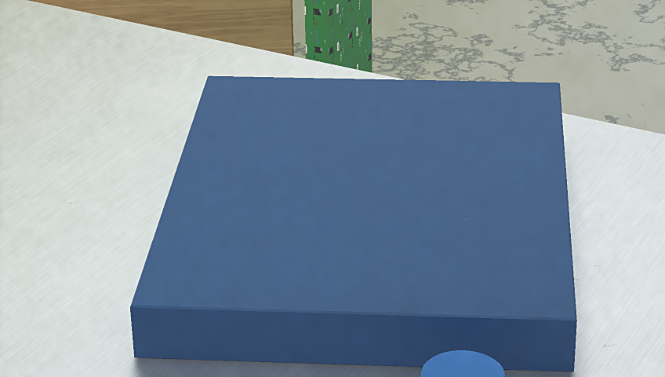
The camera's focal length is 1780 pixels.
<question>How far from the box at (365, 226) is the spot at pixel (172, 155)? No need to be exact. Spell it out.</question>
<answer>one hundred seventy-two millimetres</answer>
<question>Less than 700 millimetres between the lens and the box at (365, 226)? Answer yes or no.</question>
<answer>no</answer>
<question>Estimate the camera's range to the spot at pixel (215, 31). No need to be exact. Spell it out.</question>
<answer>two thousand six hundred fifty-three millimetres</answer>
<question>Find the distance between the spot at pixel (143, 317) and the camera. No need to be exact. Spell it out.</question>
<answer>eight hundred five millimetres</answer>
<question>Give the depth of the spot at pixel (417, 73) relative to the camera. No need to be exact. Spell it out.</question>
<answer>three thousand seventy-nine millimetres</answer>
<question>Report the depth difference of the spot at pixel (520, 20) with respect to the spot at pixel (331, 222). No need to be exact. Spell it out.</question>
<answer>two thousand four hundred ten millimetres</answer>
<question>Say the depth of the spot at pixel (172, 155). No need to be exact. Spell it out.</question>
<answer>nine hundred ninety-three millimetres</answer>
